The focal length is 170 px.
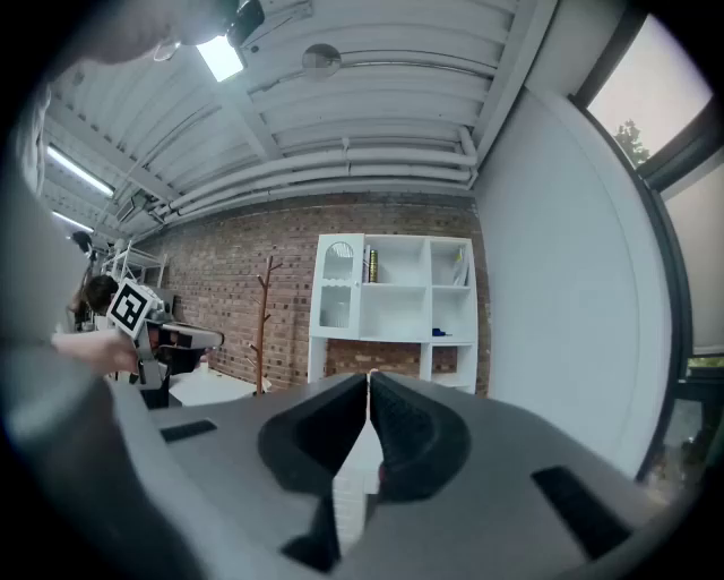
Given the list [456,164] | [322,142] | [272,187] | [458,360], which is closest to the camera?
[458,360]

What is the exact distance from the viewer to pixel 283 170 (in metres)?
1.294

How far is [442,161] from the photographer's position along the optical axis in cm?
101.8

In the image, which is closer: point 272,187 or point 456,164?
point 456,164

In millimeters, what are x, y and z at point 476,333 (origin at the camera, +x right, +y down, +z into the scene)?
(660, 268, 893)

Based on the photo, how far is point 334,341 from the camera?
49.86 inches

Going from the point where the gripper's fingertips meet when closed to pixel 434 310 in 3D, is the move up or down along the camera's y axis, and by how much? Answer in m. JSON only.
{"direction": "down", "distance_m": 0.108}

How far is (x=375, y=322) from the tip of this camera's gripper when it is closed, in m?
1.104

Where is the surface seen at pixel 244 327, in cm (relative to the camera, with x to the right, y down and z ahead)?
(-110.7, 36.3, 136.2)

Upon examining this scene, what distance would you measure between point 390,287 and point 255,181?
159.9cm

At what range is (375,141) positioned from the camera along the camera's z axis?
128.7 centimetres

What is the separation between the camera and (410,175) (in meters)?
1.206

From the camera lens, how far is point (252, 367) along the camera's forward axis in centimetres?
128.7

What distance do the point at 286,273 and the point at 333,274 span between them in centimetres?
62.7

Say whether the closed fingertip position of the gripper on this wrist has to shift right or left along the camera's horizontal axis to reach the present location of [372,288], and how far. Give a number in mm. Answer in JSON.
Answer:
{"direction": "right", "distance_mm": 53}

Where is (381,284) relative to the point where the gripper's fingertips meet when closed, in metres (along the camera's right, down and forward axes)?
(0.103, -0.074, 0.893)

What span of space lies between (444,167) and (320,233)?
121.4cm

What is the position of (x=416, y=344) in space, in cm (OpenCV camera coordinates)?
(38.1, 41.9, 120.7)

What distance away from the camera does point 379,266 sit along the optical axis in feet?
4.141

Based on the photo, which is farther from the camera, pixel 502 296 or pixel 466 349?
pixel 502 296

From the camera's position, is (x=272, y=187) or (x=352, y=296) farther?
(x=272, y=187)

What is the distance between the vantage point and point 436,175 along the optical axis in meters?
1.161

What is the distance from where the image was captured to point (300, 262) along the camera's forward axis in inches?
55.96

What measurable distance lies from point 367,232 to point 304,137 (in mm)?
1129

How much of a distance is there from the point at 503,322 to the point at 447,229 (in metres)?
0.876

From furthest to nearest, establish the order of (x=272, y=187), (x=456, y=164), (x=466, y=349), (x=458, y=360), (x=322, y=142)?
(x=272, y=187)
(x=322, y=142)
(x=456, y=164)
(x=458, y=360)
(x=466, y=349)

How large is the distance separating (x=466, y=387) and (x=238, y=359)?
73.31 inches
